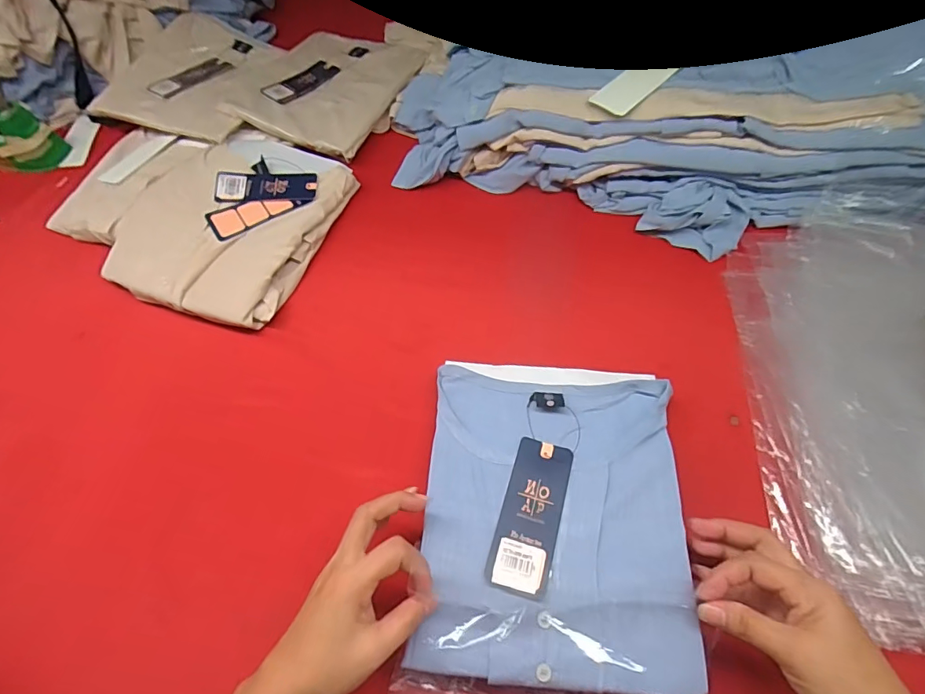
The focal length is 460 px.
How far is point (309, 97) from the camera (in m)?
0.688
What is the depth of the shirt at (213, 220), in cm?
58.0
